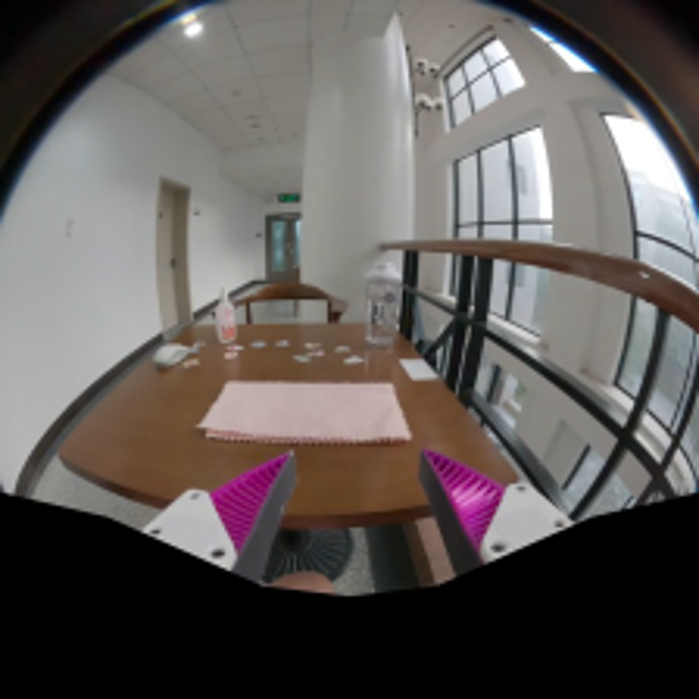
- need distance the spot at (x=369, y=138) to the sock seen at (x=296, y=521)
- I can't find the sock in this picture.
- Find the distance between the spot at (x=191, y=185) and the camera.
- Approximately 10.6 feet.
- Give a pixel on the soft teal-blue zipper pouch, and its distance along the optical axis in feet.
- I can't see the soft teal-blue zipper pouch here.
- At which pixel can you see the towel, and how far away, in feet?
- (x=304, y=410), 1.4 feet
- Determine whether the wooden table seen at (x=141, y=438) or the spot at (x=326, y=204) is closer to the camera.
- The wooden table seen at (x=141, y=438).
